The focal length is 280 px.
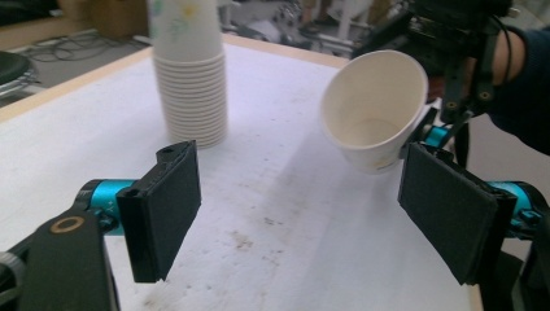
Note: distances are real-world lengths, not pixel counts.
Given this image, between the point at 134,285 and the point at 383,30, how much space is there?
27.7cm

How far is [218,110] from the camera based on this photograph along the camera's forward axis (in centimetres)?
30.7

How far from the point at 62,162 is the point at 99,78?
20.3 cm

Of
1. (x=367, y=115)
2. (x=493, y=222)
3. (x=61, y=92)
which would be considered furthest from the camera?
(x=61, y=92)

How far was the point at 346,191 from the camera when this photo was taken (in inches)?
11.26

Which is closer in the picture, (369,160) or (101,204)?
(101,204)

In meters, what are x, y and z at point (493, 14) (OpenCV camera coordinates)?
(0.161, -0.104, 0.206)

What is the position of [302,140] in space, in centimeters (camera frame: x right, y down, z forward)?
(3.4, -1.8, 34.9)

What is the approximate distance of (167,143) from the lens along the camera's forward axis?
0.325 meters

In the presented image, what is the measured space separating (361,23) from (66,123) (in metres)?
3.314

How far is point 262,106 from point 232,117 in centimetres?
5.2

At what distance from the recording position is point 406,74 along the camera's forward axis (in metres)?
0.215

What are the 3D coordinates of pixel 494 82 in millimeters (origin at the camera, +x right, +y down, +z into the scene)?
(203, -68, 258)

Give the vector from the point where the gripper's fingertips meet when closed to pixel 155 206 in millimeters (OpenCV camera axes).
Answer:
(-39, 5, -44)

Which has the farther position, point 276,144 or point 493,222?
point 276,144

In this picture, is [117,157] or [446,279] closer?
[446,279]

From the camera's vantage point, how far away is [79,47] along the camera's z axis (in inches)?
82.24

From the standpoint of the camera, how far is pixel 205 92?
0.283 metres

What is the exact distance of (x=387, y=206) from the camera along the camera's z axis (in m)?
0.273

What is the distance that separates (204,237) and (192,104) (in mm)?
134

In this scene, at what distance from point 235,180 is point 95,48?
94.00 inches

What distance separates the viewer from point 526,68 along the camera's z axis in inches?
10.01

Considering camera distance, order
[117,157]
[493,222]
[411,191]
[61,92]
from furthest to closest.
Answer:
[61,92]
[117,157]
[411,191]
[493,222]

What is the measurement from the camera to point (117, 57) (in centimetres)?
198.9

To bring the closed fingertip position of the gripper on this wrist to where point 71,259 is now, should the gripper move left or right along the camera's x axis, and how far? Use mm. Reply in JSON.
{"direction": "left", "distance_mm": 47}

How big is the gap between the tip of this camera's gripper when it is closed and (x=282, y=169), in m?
0.192

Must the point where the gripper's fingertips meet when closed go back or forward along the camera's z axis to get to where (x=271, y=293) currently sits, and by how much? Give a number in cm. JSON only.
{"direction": "forward", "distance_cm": 8.7}
